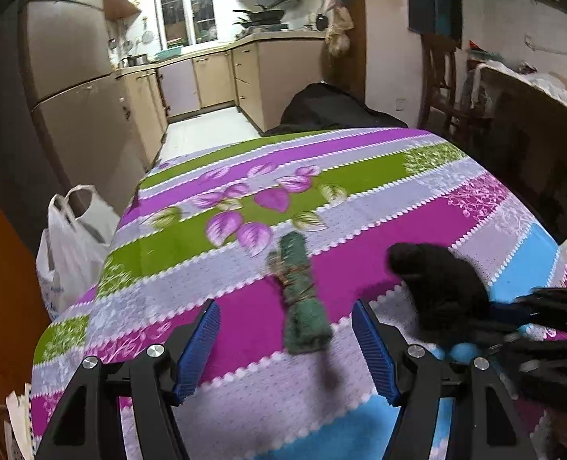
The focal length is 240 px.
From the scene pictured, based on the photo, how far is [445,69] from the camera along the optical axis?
3.848 ft

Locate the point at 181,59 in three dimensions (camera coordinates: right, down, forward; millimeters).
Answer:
(-1159, -1949, 2069)

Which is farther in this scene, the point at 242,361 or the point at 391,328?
the point at 242,361

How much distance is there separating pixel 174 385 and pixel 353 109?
1.369 metres

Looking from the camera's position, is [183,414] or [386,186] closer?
[183,414]

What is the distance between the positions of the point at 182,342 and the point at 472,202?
342 mm

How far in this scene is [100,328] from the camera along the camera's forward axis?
16.1cm

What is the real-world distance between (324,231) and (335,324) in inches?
3.70

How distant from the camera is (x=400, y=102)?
1341 mm

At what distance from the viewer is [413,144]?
0.371m

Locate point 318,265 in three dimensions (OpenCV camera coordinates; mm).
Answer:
(29, 30, 200)

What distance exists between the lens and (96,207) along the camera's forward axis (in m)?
0.488

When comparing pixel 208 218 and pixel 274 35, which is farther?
pixel 274 35

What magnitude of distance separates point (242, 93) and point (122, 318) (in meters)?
2.204

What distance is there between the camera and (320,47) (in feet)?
4.008

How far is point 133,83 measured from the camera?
1144 mm

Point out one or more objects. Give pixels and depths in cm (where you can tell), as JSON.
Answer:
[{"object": "wooden chair", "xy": [441, 81], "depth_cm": 122.1}, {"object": "bench", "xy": [366, 191], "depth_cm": 27.0}, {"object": "white plastic bag", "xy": [69, 239]}, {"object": "black cloth", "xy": [441, 286], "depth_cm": 12.7}]

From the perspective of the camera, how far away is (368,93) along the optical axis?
1245 millimetres
